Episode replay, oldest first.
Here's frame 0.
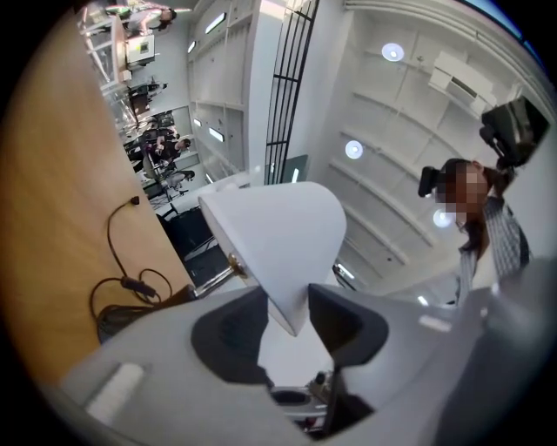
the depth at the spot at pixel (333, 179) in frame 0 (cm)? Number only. 520
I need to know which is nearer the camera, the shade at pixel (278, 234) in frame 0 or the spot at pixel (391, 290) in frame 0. shade at pixel (278, 234) in frame 0
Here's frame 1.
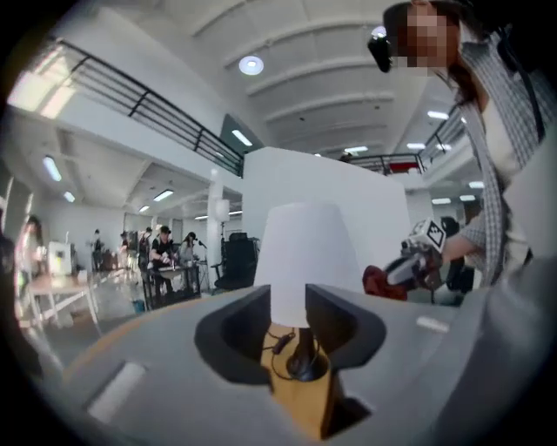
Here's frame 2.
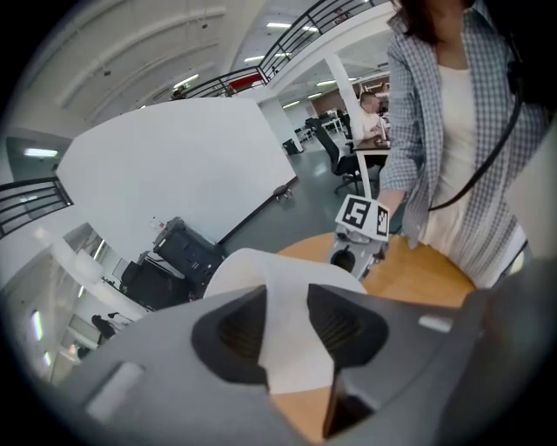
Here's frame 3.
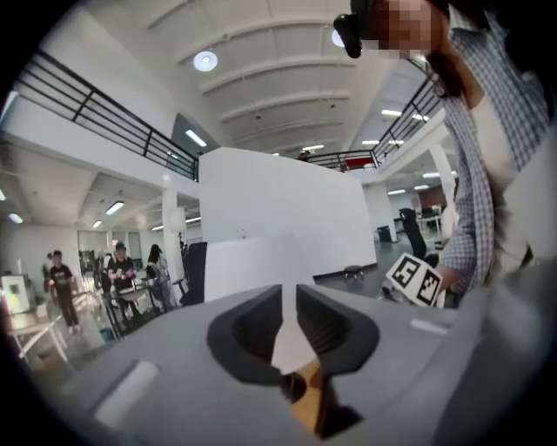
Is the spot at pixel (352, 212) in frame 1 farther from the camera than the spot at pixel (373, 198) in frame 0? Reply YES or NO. NO
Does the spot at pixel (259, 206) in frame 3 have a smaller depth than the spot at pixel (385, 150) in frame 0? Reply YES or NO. YES
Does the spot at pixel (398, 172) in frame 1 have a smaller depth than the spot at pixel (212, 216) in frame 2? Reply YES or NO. NO
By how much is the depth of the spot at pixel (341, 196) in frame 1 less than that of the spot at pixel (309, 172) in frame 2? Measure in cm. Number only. 52
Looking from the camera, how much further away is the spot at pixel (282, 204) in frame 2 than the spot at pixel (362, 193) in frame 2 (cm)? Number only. 85
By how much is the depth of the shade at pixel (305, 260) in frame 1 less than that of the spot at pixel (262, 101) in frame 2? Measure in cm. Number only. 300
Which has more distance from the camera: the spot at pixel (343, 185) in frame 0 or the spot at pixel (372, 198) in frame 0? spot at pixel (343, 185) in frame 0
